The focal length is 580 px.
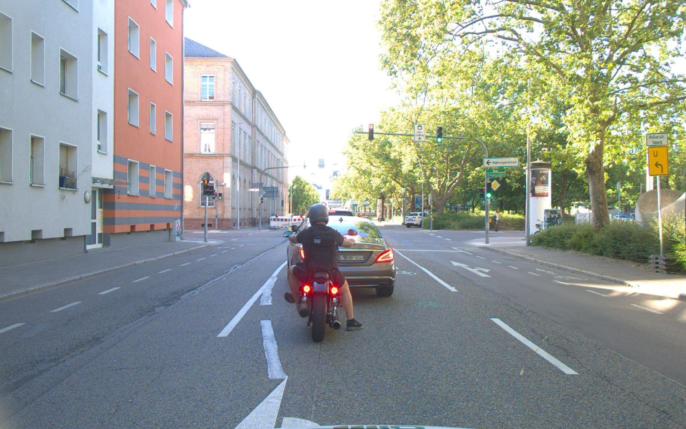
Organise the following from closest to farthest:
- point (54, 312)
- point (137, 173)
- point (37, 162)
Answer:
point (54, 312) < point (37, 162) < point (137, 173)

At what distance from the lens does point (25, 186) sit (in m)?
15.5

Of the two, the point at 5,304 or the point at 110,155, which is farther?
the point at 110,155

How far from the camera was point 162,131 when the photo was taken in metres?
27.6

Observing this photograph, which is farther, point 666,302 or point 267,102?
point 267,102

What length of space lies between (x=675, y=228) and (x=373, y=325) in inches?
453

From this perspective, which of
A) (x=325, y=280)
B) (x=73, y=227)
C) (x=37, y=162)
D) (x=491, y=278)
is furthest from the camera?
(x=73, y=227)

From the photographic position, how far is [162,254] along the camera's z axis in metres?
20.9

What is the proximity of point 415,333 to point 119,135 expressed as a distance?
18140mm

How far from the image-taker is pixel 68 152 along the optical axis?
18628 mm

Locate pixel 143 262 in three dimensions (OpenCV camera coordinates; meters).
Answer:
(-6.41, 1.53, 18.05)

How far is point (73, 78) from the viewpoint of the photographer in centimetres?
1869

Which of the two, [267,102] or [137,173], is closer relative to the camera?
[137,173]

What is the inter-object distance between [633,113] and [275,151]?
62.6 m

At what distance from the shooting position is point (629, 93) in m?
23.6

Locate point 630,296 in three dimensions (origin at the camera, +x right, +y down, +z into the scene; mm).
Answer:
(5585, 1609, 11418)

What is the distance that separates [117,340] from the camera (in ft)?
23.5

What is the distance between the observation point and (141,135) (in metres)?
24.7

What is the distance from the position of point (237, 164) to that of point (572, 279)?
40533mm

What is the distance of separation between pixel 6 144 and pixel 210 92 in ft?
113

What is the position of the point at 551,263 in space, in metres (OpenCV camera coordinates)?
(6.59, 1.62, 18.71)

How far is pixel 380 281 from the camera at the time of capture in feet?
31.6

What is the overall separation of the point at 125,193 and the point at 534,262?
15667 millimetres
